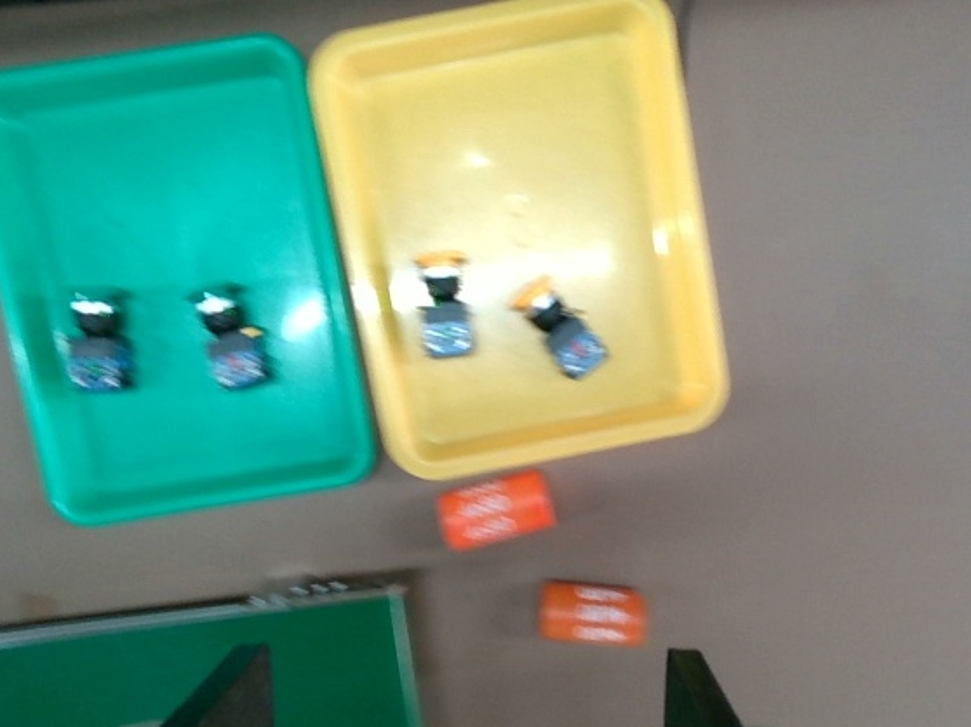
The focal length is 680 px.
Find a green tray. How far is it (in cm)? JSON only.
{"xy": [169, 193], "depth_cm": 51.4}
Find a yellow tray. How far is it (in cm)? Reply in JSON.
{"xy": [533, 141], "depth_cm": 52.0}
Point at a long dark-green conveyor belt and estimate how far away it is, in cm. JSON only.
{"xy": [333, 696], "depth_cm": 49.4}
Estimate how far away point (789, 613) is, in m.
0.570
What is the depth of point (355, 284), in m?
0.508
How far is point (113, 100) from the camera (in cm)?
50.3
